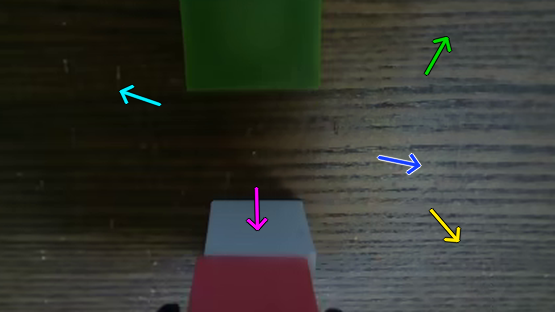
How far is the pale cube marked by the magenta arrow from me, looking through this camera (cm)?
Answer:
roughly 10.7 cm
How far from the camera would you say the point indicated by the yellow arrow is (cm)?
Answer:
roughly 13.0 cm
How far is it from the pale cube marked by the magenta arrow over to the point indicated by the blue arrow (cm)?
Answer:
roughly 4.9 cm
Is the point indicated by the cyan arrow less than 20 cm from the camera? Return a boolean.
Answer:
true
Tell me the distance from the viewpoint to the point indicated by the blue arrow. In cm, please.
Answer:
roughly 12.0 cm
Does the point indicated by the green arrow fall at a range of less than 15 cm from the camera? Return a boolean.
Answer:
true
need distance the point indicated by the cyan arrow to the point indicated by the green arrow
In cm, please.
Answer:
roughly 8.2 cm
